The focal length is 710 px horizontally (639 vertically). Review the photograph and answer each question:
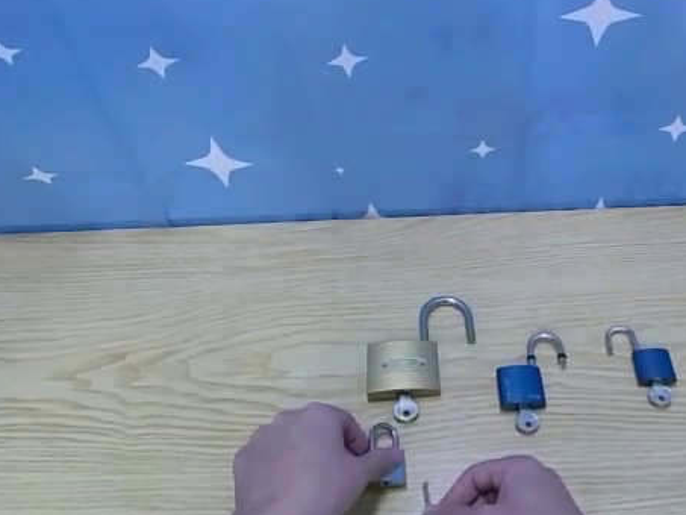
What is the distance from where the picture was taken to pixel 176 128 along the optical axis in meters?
0.670

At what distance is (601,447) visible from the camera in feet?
1.842

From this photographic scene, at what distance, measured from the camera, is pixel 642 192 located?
693mm

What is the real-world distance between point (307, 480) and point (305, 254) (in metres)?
0.298

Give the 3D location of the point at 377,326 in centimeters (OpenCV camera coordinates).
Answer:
(3.2, 6.6, 66.0)

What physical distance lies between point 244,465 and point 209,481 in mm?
105

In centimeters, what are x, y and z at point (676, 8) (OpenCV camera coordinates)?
(26.9, -22.1, 52.3)

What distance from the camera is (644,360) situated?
59.4 centimetres

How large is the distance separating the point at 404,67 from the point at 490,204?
20.5 centimetres

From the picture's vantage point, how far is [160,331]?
2.282 ft

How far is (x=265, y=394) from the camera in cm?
64.0

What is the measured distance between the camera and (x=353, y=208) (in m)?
0.742

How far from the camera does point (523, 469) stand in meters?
0.492

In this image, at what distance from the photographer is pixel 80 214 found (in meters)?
0.768

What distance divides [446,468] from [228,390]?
19.7cm

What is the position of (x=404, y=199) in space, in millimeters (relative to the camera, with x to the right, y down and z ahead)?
(62, -65, 725)
